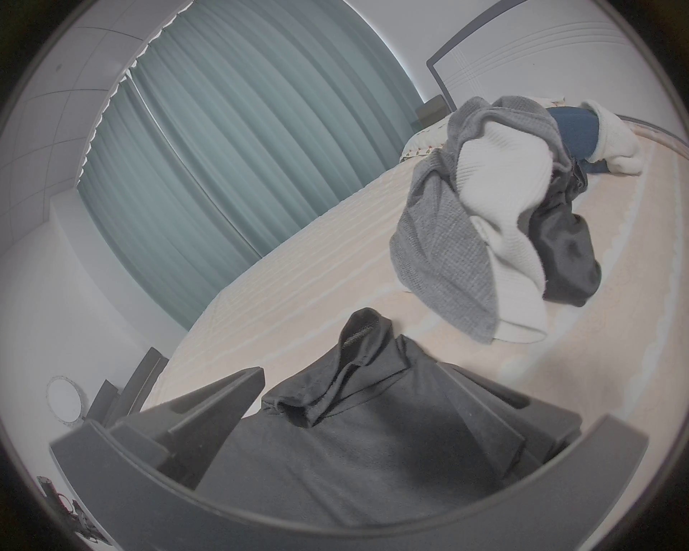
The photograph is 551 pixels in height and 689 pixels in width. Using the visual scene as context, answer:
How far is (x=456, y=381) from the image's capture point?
0.221 ft

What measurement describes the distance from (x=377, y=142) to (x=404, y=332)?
140.1cm

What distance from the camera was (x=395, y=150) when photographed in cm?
117.5

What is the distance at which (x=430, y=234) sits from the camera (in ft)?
0.478

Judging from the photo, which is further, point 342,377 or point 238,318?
point 238,318

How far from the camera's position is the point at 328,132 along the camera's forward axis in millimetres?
1066

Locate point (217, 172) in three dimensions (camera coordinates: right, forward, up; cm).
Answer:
(-95.3, 112.0, 78.4)

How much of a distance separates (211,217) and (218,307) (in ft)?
2.949

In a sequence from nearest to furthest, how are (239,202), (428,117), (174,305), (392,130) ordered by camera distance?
(428,117)
(392,130)
(239,202)
(174,305)

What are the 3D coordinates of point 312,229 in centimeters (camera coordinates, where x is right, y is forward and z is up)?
(-14.6, 84.6, 21.9)

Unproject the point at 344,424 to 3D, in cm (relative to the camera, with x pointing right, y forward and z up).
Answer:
(0.1, 12.0, -11.4)

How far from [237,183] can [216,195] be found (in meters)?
0.210

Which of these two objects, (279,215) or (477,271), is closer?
(477,271)

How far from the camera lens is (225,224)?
52.37 inches

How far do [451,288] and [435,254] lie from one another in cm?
2.9

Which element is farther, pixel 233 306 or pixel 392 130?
pixel 392 130

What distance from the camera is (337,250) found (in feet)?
1.399

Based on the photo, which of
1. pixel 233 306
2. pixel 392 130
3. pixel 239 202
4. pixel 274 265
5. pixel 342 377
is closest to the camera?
pixel 342 377

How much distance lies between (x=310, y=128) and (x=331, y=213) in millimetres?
720

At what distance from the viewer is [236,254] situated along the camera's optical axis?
57.97 inches

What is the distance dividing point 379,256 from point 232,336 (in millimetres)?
403

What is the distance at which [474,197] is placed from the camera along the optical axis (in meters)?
0.115

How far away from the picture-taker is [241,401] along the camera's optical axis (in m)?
0.066
